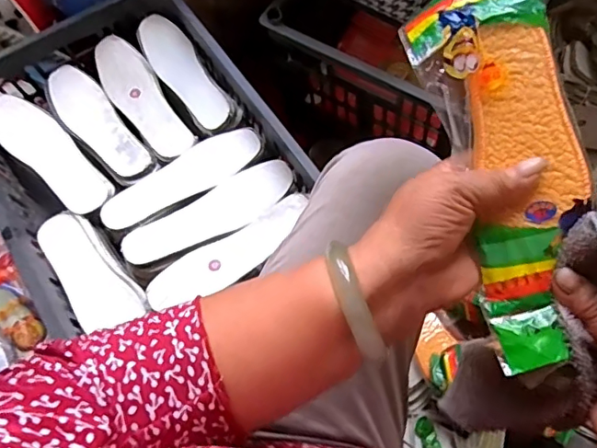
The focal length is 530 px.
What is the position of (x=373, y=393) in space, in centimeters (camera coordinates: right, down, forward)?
(6.2, 13.8, 42.6)

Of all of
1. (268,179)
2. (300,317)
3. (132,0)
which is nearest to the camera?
(300,317)

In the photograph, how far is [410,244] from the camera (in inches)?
11.25

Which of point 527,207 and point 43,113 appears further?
point 43,113

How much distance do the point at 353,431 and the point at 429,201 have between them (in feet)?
0.703

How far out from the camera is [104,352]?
1.009 ft

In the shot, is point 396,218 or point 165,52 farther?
point 165,52

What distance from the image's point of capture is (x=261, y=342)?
0.951ft

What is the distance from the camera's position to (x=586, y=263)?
28.3cm

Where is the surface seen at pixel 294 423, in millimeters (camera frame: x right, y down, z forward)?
(-2, 150, 398)

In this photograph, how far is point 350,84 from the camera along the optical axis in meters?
0.778

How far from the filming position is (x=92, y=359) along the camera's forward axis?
0.999 feet

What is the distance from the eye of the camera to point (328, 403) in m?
0.398

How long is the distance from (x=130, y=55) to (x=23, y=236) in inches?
12.25

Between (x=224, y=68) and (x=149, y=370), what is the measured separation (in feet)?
1.727

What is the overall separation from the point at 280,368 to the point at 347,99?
60.7 cm

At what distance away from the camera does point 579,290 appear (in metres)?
0.284

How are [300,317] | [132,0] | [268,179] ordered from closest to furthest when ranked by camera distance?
[300,317] < [268,179] < [132,0]

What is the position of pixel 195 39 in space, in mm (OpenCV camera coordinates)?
(-149, -271, 782)

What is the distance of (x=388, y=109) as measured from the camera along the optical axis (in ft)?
2.618

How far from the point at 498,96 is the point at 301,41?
19.09 inches

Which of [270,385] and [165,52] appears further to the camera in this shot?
[165,52]

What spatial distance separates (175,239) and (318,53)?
12.88 inches
